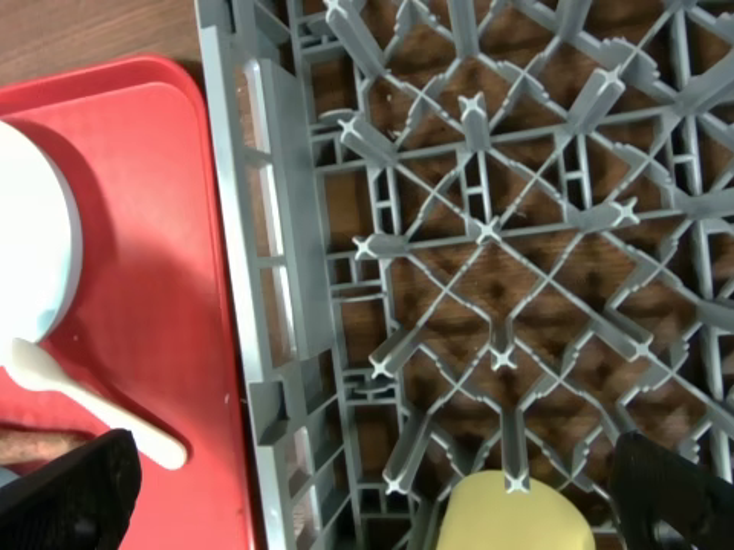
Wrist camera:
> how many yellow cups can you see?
there's one yellow cup.
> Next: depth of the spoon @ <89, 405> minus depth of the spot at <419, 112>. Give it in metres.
0.077 m
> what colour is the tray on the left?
red
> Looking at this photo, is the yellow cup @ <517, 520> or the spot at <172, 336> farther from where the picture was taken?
the spot at <172, 336>
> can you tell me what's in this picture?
a grey plastic rack on a wooden surface with a yellow cup at the bottom, next to a red tray holding a white round dish and a white spoon.
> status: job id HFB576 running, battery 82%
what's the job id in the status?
HFB576
